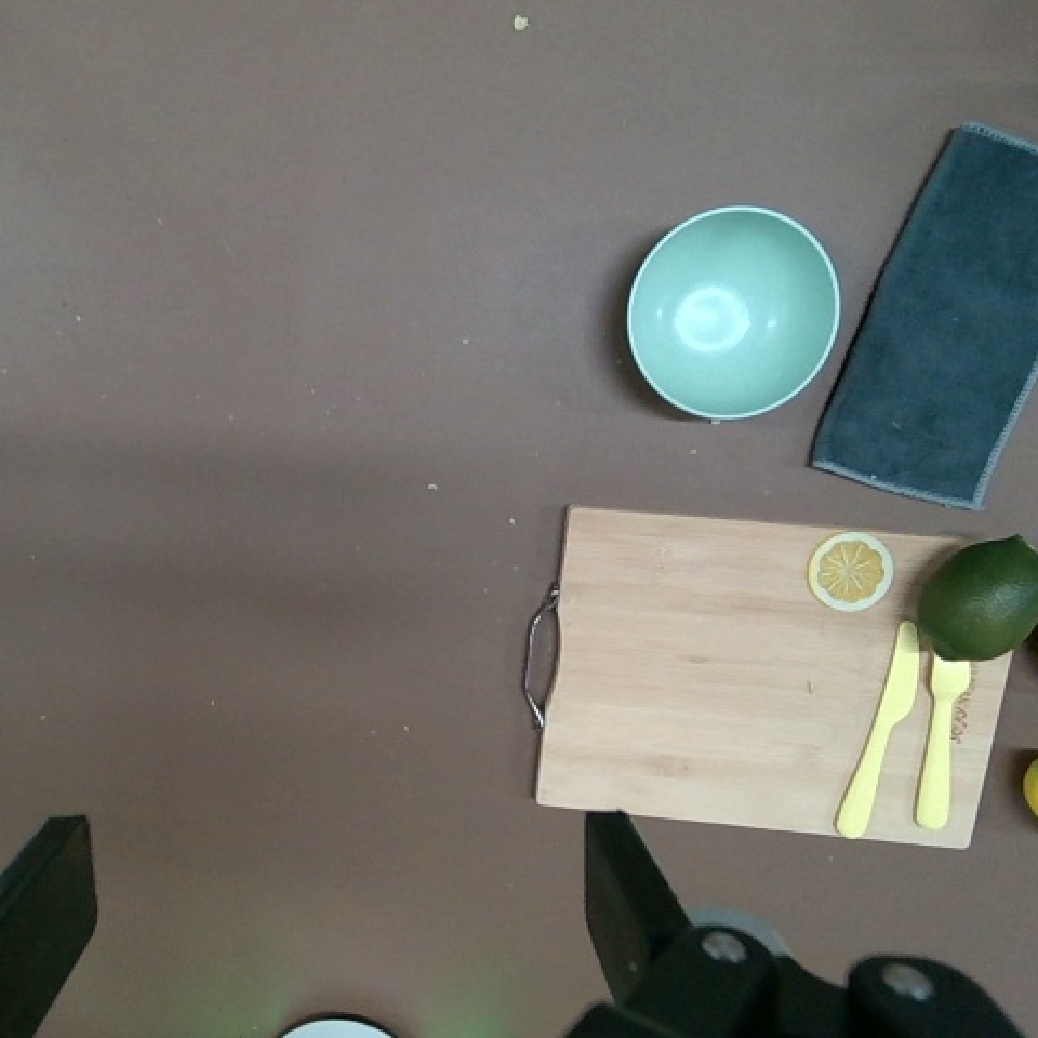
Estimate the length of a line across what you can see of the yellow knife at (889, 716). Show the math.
Real span ≈ 16.4 cm
Endpoints: (850, 837), (916, 634)
Span in pixels = √((916 − 850)² + (837 − 634)²) = 213 px
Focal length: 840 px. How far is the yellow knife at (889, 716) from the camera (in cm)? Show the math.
Depth = focal length × real span ÷ span in pixels = 840 × 16.4 ÷ 213 = 64.7 cm
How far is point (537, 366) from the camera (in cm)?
59.9
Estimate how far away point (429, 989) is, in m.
0.699
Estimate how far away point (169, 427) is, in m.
0.630
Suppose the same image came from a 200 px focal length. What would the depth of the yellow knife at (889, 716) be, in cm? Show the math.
Depth = focal length × real span ÷ span in pixels = 200 × 16.4 ÷ 213 = 15.4 cm
